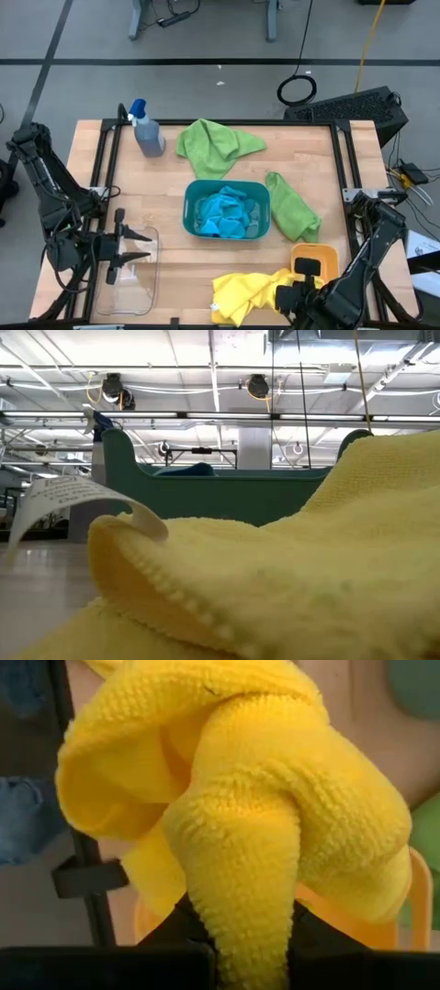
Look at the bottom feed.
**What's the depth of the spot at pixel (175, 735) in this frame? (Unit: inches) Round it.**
~4 in

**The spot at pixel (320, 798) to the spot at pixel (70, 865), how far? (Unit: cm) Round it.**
~24 cm

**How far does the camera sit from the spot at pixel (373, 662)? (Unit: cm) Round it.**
~28 cm

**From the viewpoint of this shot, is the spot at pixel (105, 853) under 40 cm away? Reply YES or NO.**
YES

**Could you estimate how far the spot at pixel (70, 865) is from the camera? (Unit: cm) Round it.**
~27 cm

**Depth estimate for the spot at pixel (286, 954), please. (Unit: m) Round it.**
~0.06 m

